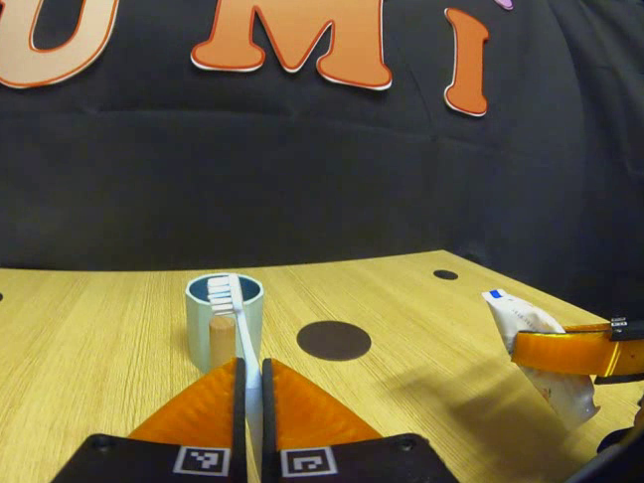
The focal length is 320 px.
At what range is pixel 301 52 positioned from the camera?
464mm

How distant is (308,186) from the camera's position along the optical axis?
577 mm

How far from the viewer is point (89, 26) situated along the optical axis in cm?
30.4

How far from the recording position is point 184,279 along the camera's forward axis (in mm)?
518

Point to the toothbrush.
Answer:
(246, 354)

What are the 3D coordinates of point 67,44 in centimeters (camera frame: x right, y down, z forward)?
(-40.1, -38.2, 30.0)

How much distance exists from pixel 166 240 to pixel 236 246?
0.130 m

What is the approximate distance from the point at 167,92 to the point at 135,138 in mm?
102

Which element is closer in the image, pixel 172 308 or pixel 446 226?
pixel 172 308

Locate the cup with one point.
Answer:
[224,320]

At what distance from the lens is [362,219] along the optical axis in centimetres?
64.9

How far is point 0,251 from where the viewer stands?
0.385 m

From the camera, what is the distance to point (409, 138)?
2.005 feet

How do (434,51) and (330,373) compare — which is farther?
(434,51)

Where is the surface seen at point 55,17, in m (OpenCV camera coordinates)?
(-0.428, -0.451, 0.262)

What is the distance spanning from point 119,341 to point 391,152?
592 mm

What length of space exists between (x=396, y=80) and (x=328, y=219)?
347 mm

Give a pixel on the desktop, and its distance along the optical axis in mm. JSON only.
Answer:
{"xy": [58, 374], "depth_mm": 222}

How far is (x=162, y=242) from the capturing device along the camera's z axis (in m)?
0.517
